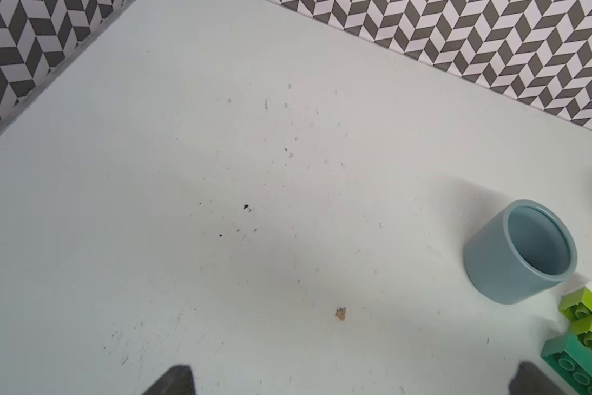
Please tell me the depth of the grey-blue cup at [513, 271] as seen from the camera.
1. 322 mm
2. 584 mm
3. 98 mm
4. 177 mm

1. 322 mm

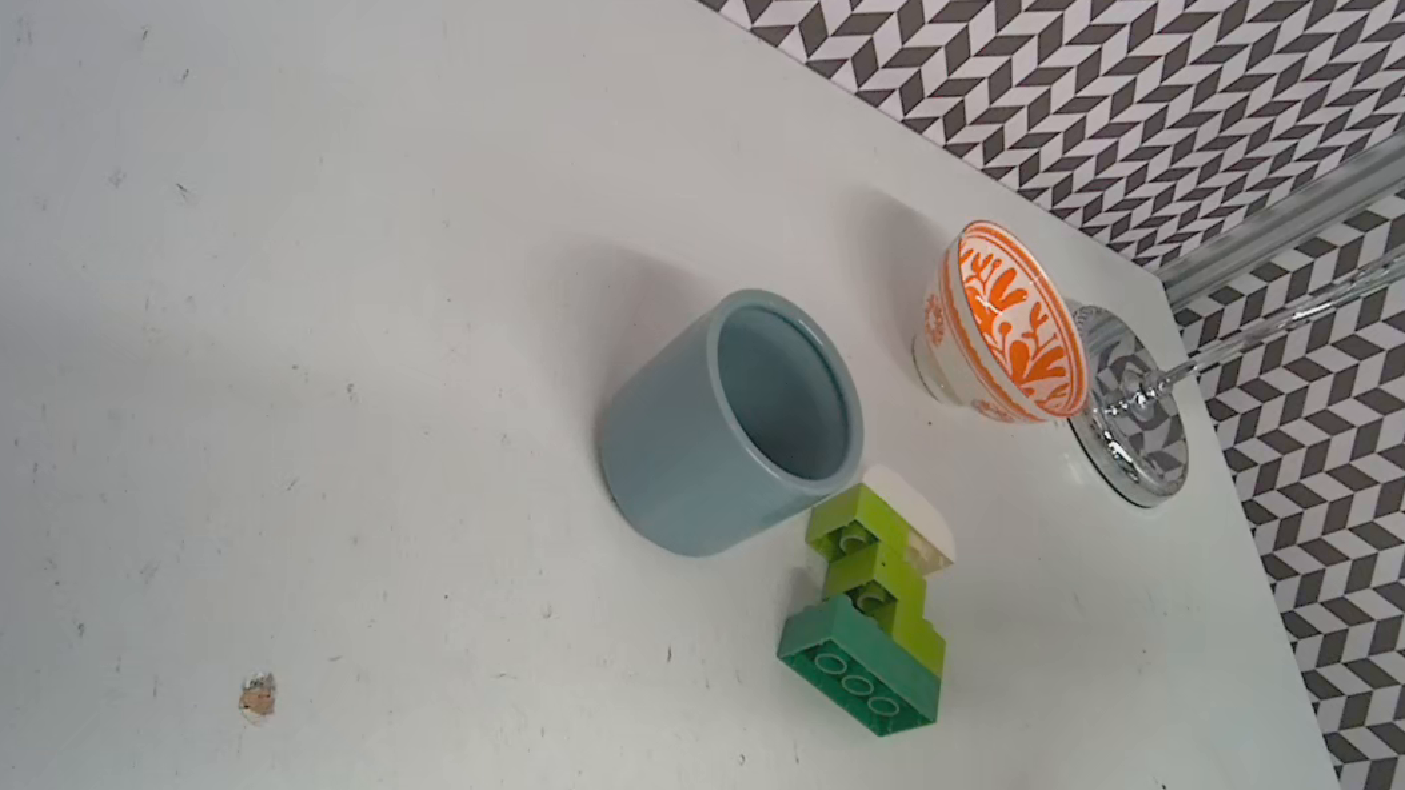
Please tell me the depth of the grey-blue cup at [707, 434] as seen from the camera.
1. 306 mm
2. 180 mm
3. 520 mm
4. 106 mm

1. 306 mm

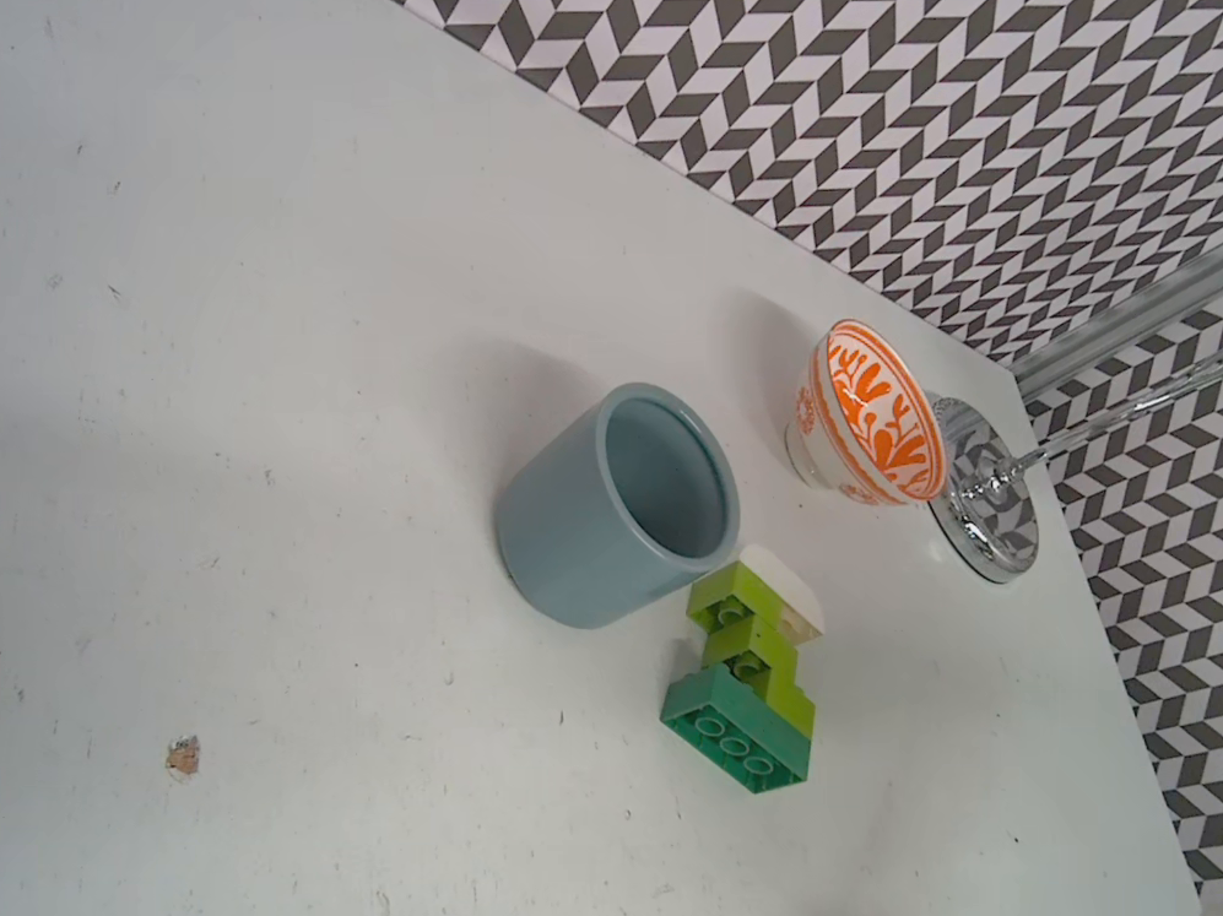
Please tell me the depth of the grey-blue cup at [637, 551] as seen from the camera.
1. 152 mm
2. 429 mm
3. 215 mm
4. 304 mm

4. 304 mm

